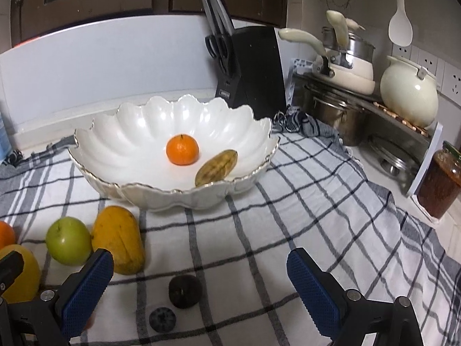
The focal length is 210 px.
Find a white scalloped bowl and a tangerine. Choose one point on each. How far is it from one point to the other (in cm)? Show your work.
White scalloped bowl: pixel (121, 155), depth ~ 32.3 cm
Tangerine: pixel (182, 149), depth ~ 29.1 cm
Difference in the image plane ~ 10.2 cm
Depth difference = 32.3 - 29.1 = 3.2 cm
Total distance = sqrt(difference in the image plane**2 + depth difference**2) = sqrt(10.2**2 + 3.2**2) = 10.7 cm
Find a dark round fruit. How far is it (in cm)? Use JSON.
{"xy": [184, 288], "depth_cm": 15.2}
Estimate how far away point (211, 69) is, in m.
0.456
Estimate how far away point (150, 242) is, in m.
0.211
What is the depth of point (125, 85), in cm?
41.4
